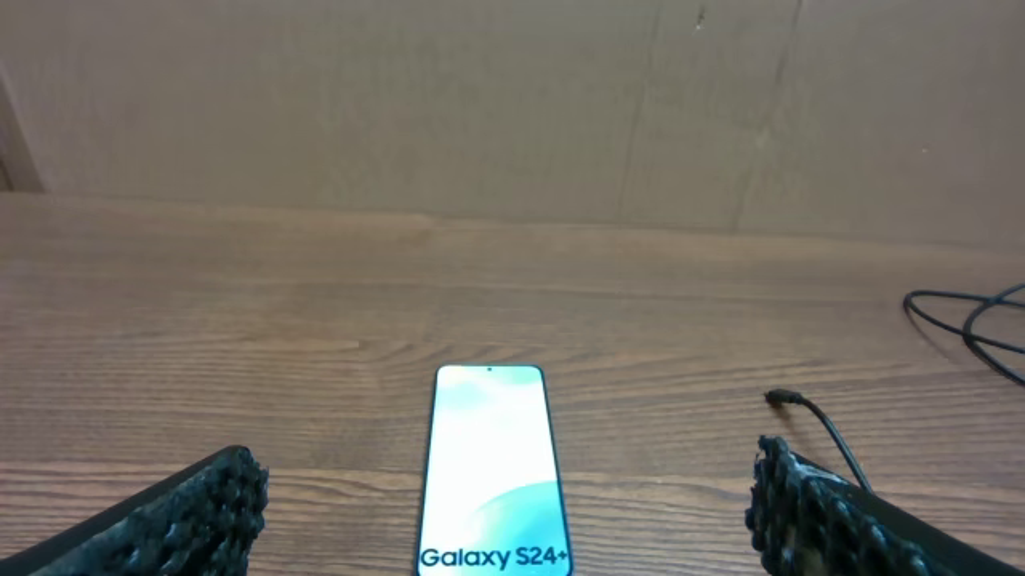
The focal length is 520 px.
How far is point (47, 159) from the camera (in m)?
0.581
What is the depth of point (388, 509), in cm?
27.6
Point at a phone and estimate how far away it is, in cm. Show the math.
Position in the image: (492, 517)
Edges: (426, 470), (558, 470)
Apparent size = 558 − 426 = 132 px
Real size ≈ 7.3 cm
Depth = focal length × real size / apparent size = 520 × 7.3 / 132 = 28.8 cm
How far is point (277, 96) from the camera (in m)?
0.555
